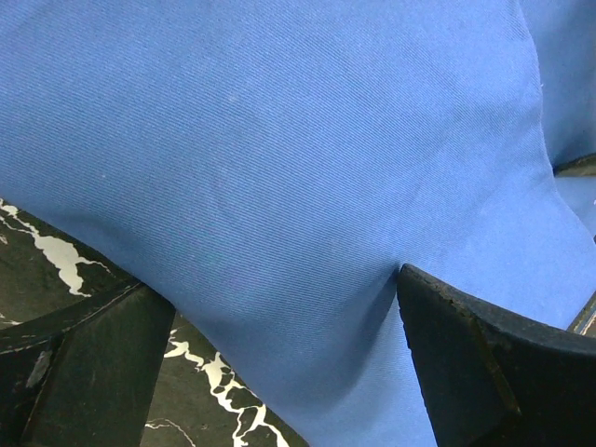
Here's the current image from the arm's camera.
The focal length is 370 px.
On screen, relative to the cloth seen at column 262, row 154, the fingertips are lower.
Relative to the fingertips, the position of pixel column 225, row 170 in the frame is higher.
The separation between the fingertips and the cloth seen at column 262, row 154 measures 0.054m.
